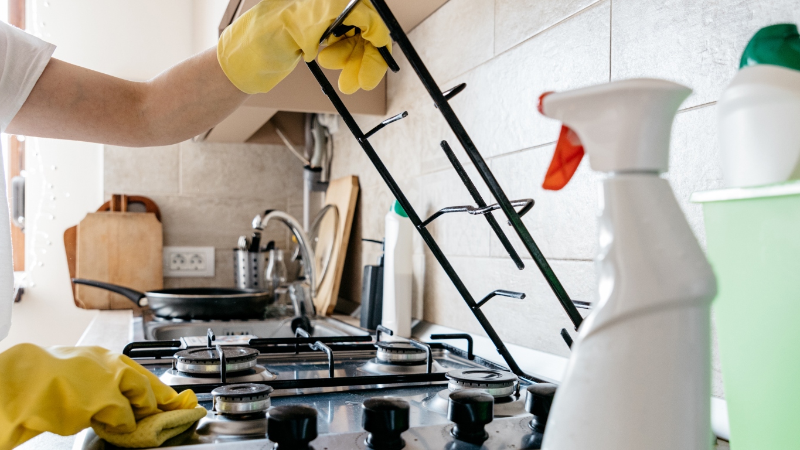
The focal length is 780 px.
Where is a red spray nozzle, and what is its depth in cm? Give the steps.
Position in the image: (563, 156)
Opposite edges: (553, 92), (561, 188)
Apparent span = sqrt((561 - 553)^2 + (188 - 92)^2) = 96 px
Real span: about 6.1 cm
Depth = focal length * real span / apparent span = 780 * 6.1 / 96 = 49.6 cm
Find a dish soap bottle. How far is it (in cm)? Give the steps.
Position in the image: (783, 116)
Opposite edges: (770, 26), (790, 179)
Apparent span = sqrt((790 - 770)^2 + (179 - 26)^2) = 154 px
Real span: about 10.5 cm
Depth = focal length * real span / apparent span = 780 * 10.5 / 154 = 53.2 cm
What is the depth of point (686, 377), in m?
0.42
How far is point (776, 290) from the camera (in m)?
0.53
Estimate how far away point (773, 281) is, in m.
0.53
